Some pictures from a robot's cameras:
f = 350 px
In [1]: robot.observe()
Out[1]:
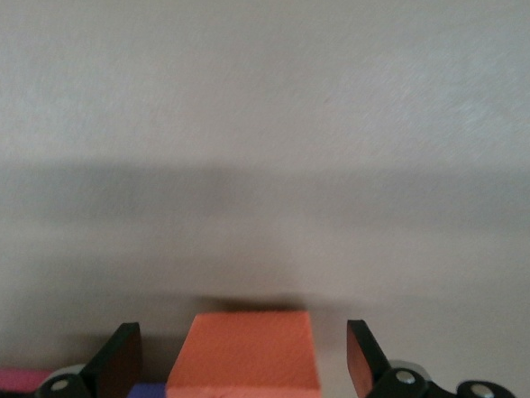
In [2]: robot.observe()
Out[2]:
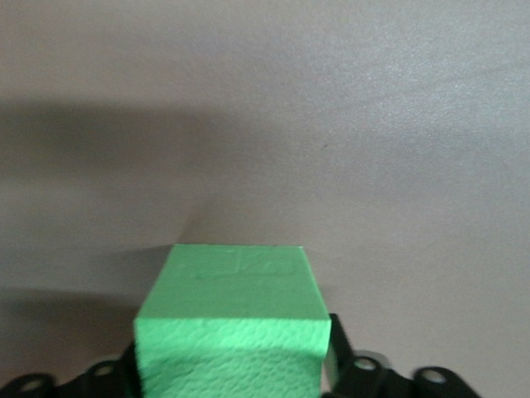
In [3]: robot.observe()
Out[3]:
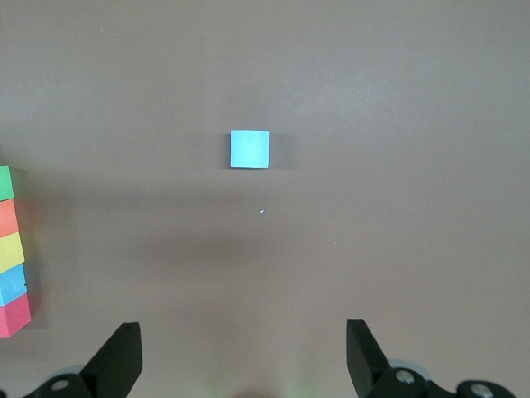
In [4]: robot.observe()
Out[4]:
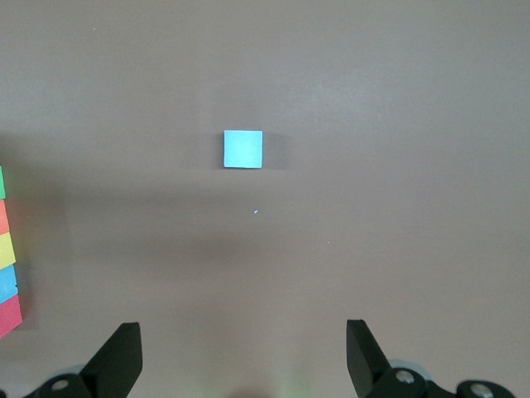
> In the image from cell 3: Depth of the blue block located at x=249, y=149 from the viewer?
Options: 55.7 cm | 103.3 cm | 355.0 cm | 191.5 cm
55.7 cm
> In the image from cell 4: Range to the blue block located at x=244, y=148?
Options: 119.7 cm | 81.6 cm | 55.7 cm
55.7 cm
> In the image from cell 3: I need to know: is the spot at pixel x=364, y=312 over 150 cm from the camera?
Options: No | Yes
No
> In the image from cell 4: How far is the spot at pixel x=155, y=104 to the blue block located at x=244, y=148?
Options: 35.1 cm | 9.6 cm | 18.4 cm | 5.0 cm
18.4 cm
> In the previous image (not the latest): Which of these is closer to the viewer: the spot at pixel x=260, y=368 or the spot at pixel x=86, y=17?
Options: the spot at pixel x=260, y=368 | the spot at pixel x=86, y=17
the spot at pixel x=86, y=17
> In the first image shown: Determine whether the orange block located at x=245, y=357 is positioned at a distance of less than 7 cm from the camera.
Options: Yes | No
No
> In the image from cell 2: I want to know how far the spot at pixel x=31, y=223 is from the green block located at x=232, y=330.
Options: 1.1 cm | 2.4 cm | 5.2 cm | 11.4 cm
11.4 cm
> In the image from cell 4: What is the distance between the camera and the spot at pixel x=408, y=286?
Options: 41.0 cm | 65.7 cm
65.7 cm
